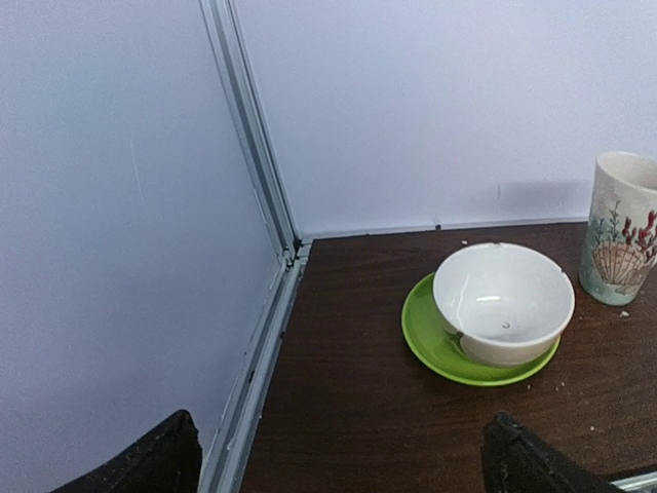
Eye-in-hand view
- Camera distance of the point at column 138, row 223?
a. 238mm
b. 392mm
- a.
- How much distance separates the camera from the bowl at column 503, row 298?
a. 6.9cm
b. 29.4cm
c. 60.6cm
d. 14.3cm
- b.
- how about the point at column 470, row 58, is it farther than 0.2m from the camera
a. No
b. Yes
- b.
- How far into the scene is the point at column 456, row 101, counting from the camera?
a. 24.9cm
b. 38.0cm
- b.
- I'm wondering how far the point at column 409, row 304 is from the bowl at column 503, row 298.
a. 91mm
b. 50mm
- a.
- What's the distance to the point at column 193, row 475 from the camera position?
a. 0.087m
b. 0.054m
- a.
